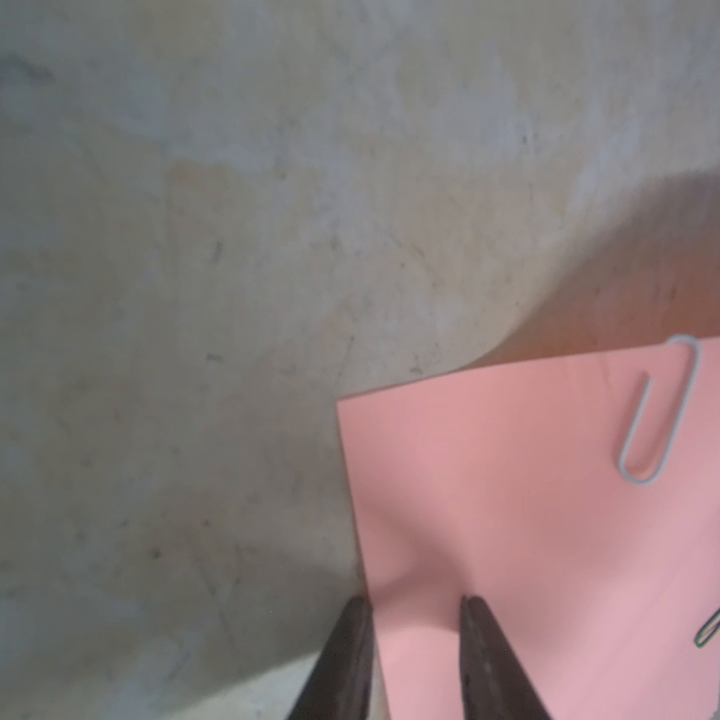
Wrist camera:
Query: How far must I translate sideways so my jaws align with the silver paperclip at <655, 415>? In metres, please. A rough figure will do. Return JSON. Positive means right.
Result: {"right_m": 0.06}
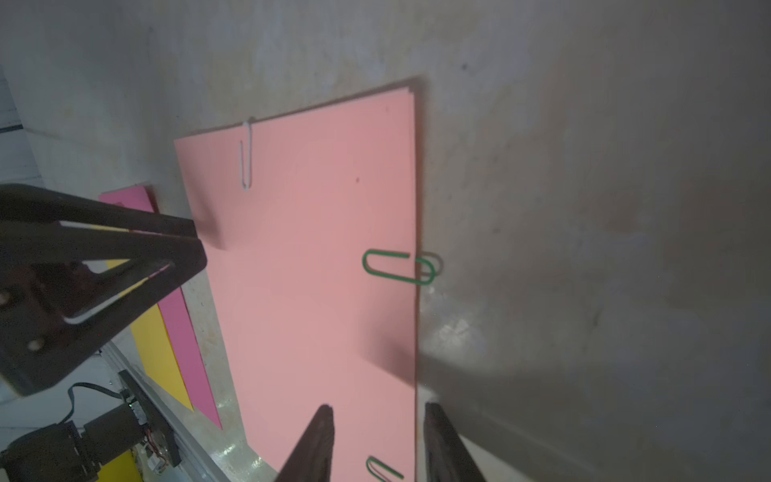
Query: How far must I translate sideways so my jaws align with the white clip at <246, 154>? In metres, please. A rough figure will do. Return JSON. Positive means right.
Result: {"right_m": -0.06}
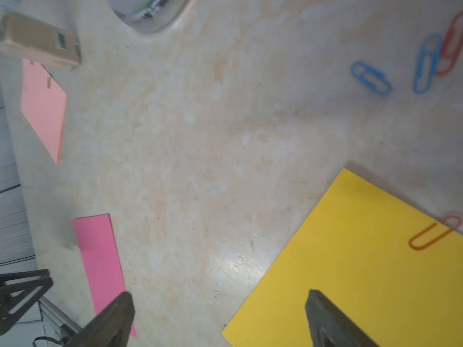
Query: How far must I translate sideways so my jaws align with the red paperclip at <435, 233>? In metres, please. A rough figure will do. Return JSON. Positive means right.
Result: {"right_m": 0.13}
